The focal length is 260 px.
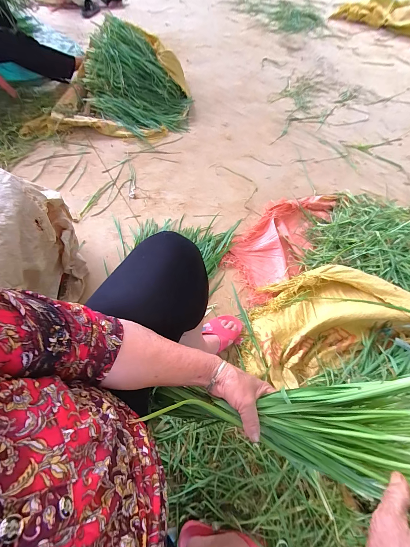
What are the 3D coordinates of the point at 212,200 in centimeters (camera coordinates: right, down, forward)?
(2.3, -31.5, 118.5)

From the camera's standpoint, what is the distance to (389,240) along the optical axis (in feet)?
3.05

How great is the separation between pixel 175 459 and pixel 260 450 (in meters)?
0.22

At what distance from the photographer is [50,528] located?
0.16m

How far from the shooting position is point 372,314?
0.82 metres

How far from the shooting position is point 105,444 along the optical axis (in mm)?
243

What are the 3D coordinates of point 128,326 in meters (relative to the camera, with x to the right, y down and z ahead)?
(-0.116, 0.082, 0.366)

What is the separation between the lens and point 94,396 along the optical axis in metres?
0.29

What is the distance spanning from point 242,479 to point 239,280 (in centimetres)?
59.9

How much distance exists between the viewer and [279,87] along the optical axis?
1752 millimetres

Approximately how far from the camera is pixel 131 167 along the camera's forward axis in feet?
4.25

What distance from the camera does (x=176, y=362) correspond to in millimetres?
361

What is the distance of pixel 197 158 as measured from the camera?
4.443ft

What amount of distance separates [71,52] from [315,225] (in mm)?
2328

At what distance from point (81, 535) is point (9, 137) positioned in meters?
1.81

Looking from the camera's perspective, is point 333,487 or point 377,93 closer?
point 333,487

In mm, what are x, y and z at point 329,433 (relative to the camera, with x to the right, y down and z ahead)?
(153, 202, 318)

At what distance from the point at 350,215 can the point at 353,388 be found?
0.99m

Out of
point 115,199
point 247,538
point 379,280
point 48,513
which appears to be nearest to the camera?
point 48,513

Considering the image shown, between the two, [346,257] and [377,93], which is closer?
[346,257]

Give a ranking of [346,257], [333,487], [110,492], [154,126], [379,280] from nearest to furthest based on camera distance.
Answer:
1. [110,492]
2. [333,487]
3. [379,280]
4. [346,257]
5. [154,126]

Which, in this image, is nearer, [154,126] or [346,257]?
[346,257]

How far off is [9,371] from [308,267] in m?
0.95
